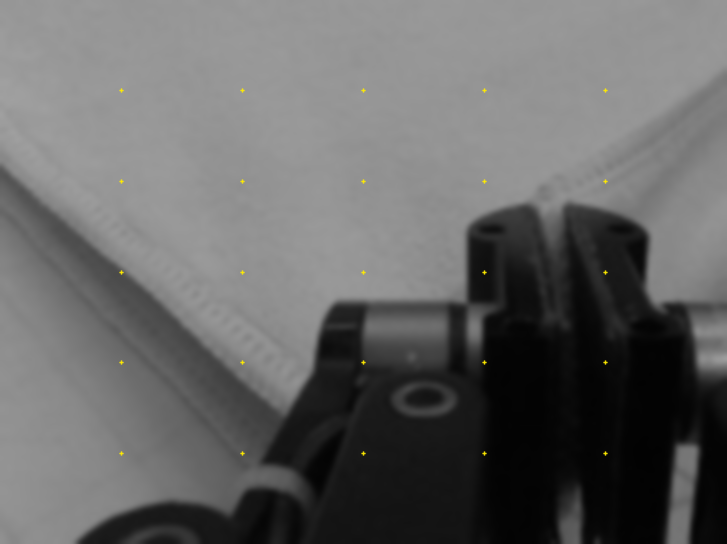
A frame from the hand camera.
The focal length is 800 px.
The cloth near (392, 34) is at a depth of 8.9 inches.
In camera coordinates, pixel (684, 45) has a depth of 9.9 inches.
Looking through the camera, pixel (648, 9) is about 10.4 inches away.
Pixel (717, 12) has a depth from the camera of 10.7 inches.
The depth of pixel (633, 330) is 2.9 inches.
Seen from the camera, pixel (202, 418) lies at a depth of 5.5 inches.
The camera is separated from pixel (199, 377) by 5.3 inches.
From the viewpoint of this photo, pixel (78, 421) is 5.6 inches away.
